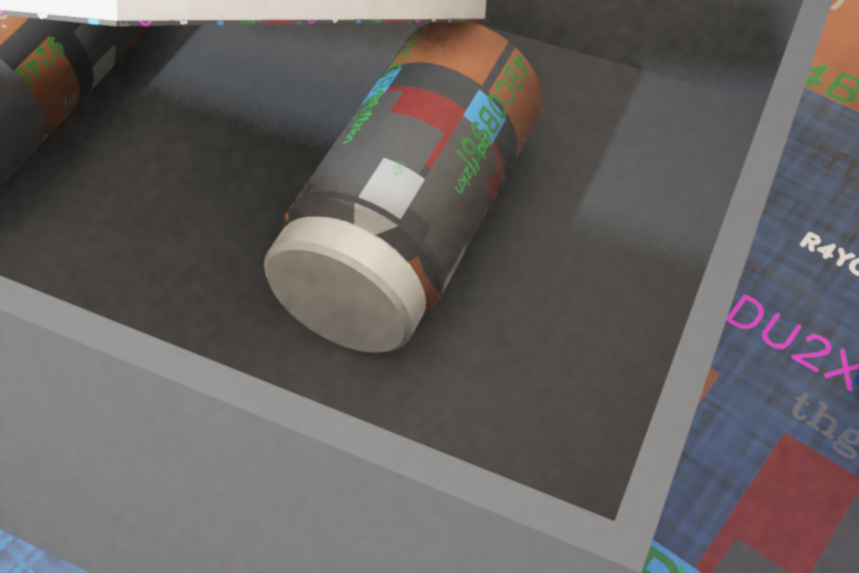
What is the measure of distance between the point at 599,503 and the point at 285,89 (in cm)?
23.2

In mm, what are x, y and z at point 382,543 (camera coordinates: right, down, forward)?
(-9, 47, 182)

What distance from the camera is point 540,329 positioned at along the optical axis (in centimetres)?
37.0

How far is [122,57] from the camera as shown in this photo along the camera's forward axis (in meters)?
0.463

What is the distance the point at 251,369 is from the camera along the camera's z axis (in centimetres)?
36.2

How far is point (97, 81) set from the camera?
433 millimetres

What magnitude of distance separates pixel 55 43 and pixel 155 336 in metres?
0.128

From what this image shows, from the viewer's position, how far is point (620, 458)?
339 millimetres

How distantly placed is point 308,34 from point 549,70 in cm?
11.4

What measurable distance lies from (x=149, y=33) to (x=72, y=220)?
115mm

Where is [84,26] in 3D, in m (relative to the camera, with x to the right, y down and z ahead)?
(-0.141, -0.106, 0.411)

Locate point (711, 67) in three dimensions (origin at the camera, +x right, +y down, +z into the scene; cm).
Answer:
(12.3, -9.5, 43.6)

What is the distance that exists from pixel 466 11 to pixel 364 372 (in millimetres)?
137

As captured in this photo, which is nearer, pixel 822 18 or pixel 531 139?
pixel 822 18

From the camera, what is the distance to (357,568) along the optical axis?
19.9cm

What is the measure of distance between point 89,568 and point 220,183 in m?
0.166

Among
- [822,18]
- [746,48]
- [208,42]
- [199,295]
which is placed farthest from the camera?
[208,42]

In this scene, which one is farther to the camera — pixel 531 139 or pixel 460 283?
pixel 531 139

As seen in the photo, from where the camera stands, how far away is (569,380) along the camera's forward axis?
357mm

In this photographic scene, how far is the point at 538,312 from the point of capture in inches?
14.75

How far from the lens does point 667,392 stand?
16.2 cm

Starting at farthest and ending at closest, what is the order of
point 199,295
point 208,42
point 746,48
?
point 208,42
point 746,48
point 199,295
